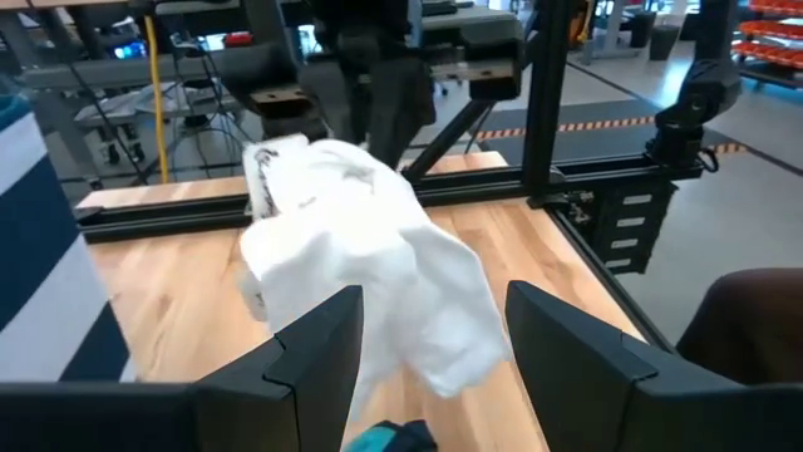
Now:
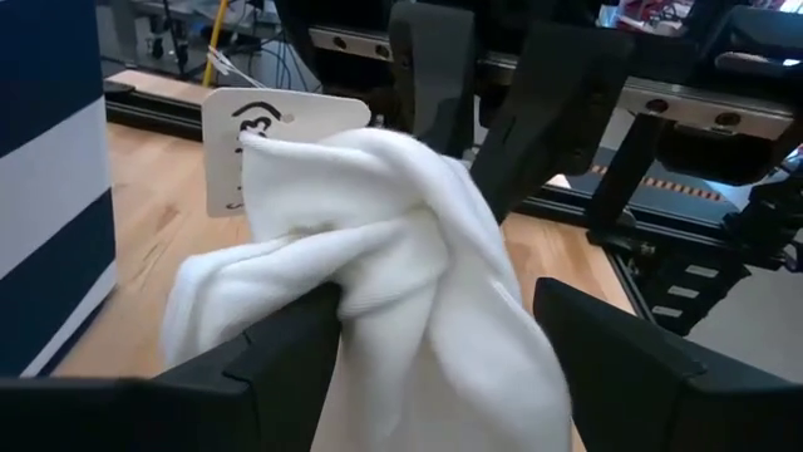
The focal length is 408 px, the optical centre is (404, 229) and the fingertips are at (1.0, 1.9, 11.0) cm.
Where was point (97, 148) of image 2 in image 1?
[87, 274]
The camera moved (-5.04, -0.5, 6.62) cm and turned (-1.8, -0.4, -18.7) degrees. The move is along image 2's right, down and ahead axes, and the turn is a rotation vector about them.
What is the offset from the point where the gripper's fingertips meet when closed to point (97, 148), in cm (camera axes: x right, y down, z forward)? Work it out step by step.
In image 1: (87, 274)
Lens distortion: small, but the parallax is too slight for a reliable depth
Estimated depth ≈ 25.7 cm
Right of the camera ≈ -19.7 cm
Down from the camera ≈ -5.2 cm
Offset = (right, down, depth) - fingertips = (-19.7, -5.2, 25.7) - (1.0, 1.9, 11.0) = (-20.7, -7.1, 14.7) cm
Between the fingers? no
